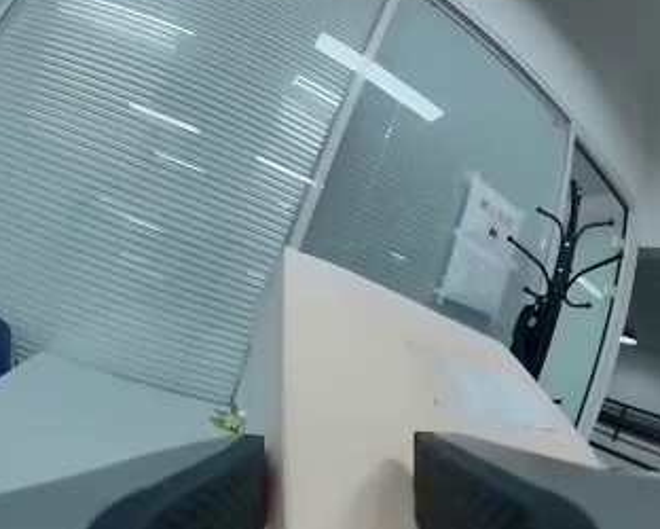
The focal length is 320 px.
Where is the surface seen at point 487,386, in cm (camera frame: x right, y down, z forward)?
(8.6, 6.6, 15.6)

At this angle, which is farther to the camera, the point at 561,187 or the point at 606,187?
the point at 606,187

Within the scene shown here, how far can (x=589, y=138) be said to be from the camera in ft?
4.487

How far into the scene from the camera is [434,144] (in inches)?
40.15

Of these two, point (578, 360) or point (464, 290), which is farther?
point (578, 360)

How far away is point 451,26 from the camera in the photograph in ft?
3.441

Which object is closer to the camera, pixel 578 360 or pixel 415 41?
pixel 415 41

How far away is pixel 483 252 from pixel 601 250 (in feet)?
3.682

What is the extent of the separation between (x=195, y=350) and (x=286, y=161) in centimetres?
56.1

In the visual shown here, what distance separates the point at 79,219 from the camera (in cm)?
66.7

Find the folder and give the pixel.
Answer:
(354,430)

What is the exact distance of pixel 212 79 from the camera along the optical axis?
769 mm

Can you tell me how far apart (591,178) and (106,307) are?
225.1cm

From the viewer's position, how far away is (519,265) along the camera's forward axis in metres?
1.162

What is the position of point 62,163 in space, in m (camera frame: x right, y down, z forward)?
(-0.666, -0.254, 0.642)

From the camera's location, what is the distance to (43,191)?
628 millimetres

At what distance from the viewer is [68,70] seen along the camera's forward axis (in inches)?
24.64

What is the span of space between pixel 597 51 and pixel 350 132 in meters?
1.983
